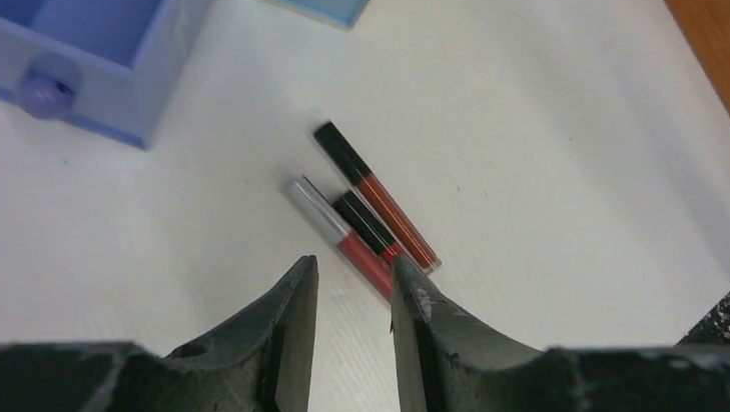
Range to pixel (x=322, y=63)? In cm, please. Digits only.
26.3
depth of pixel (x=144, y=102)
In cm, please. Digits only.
17.8
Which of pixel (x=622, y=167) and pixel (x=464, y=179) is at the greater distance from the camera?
pixel (x=622, y=167)
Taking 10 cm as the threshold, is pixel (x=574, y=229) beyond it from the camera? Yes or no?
Yes
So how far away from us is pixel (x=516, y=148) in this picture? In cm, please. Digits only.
30.3
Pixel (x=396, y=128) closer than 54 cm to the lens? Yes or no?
Yes
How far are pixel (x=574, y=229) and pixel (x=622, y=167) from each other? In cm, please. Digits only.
7.8
